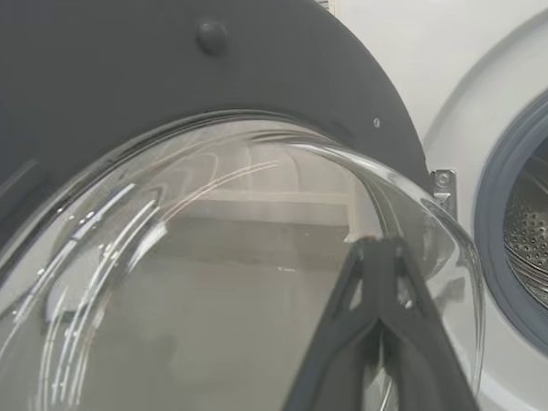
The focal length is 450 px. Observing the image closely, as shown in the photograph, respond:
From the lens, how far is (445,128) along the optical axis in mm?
403

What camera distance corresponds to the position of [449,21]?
361 mm

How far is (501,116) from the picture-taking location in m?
0.376

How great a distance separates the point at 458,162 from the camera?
16.06 inches

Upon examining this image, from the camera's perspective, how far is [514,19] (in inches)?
13.02

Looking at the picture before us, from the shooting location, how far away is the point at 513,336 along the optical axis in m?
0.441

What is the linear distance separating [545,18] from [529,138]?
0.350ft

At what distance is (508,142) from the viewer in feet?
1.247

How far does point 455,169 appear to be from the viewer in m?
0.411

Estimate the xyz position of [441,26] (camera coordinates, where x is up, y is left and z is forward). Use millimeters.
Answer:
(157, -143, 366)

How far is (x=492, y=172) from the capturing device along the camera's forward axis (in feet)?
1.299

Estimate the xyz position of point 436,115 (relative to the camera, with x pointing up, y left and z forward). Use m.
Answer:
(0.082, -0.145, 0.391)

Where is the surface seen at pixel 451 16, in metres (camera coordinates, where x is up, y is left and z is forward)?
(0.164, -0.149, 0.359)
